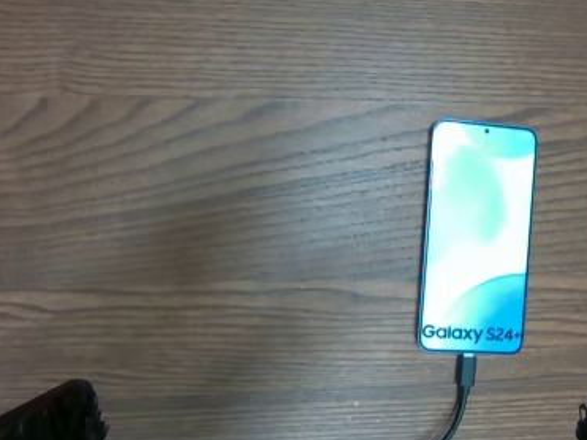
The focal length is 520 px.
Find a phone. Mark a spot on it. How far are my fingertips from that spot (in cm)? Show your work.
Where the fingertips would meet: pixel (347, 410), depth ≈ 9.5 cm
Phone: pixel (475, 252), depth ≈ 35.2 cm
Ahead = object depth - fingertip depth = 35.2 - 9.5 = 25.7 cm
Right of the fingertips ≈ 8.5 cm
Down from the fingertips ≈ -1.7 cm
Distance = √(ahead² + right² + down²) = √(25.7² + 8.5² + (-1.7)²) = 27.1 cm
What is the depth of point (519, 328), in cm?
35.7
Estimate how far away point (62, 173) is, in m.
0.322
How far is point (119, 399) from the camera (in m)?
0.327
